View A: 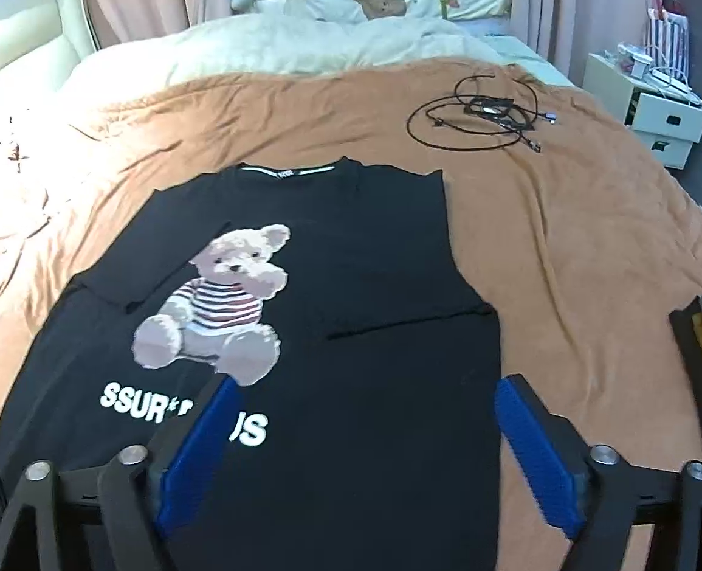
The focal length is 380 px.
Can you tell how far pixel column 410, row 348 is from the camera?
34.9 centimetres.

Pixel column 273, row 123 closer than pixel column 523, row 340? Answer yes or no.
No.

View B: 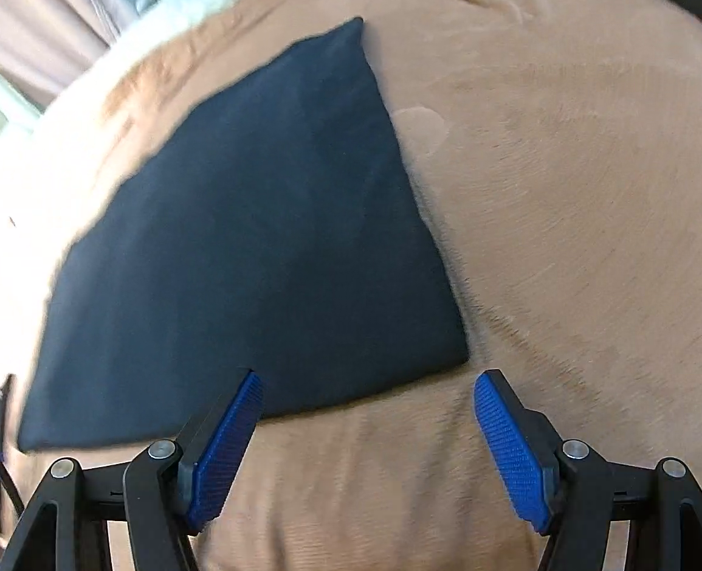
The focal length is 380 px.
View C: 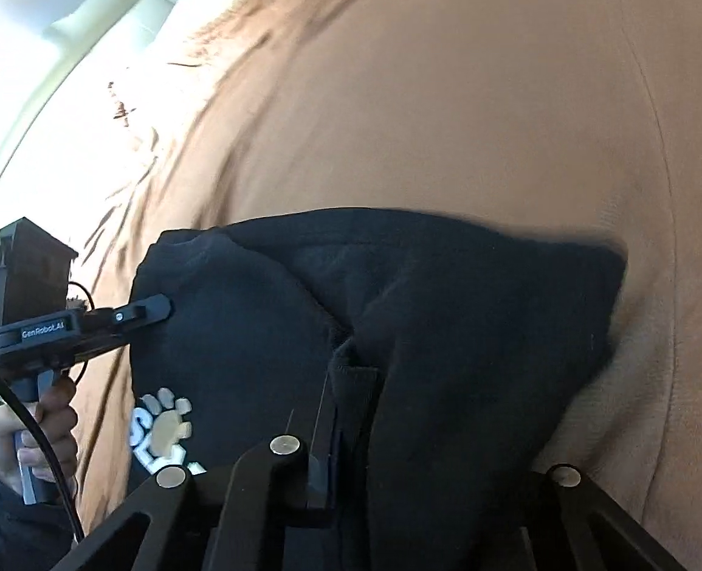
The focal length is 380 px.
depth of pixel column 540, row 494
6.7 centimetres.

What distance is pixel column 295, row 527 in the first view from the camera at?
25.5 centimetres.

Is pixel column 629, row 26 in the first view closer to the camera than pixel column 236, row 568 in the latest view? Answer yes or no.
No.

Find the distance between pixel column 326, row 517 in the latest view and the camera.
6.8 centimetres.

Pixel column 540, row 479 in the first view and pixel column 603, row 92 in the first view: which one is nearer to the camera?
Pixel column 540, row 479 in the first view.

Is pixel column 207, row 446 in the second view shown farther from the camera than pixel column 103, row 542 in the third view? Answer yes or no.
Yes.

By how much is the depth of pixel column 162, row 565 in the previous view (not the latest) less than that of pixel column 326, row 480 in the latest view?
3.3 centimetres.

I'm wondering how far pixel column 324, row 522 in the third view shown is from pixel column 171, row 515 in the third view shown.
3.1 centimetres.

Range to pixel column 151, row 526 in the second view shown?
4.9 centimetres.

